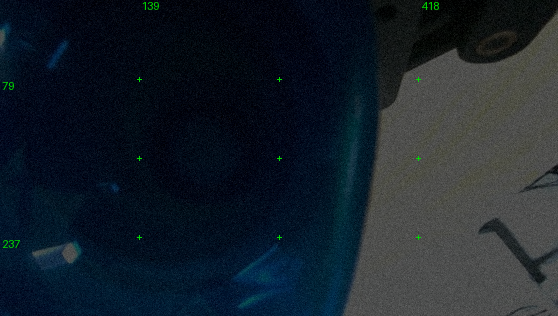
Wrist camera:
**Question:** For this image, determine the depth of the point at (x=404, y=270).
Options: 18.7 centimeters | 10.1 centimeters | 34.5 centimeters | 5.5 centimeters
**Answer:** 34.5 centimeters

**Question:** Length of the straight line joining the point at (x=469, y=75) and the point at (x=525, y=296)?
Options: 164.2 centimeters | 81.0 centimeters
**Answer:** 164.2 centimeters

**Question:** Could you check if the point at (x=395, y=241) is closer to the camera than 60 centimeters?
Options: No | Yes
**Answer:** Yes

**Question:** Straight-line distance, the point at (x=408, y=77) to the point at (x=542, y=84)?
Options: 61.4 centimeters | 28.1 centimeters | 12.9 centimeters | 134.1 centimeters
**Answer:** 12.9 centimeters

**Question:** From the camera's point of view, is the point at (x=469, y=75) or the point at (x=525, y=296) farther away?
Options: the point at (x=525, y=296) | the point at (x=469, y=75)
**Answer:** the point at (x=525, y=296)

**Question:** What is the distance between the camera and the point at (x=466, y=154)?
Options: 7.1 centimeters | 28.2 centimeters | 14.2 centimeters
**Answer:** 28.2 centimeters

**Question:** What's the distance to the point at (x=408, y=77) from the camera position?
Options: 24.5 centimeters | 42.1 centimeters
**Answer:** 24.5 centimeters

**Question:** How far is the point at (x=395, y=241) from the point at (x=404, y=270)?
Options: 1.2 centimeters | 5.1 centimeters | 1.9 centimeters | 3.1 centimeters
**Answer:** 5.1 centimeters

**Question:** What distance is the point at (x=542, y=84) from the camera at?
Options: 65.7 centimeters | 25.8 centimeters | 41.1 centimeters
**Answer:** 25.8 centimeters

